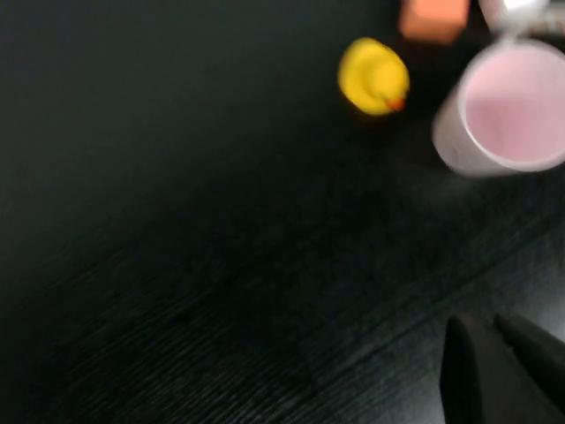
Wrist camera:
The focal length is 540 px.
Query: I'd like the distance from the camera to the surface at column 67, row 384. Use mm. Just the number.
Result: 393
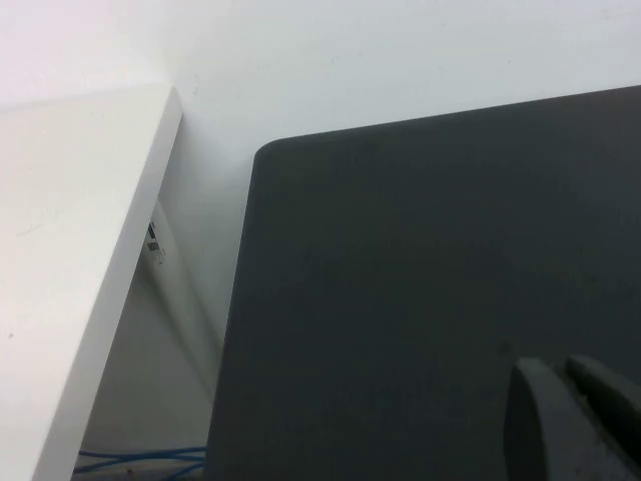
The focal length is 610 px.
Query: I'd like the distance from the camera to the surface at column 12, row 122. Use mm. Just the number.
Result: 725
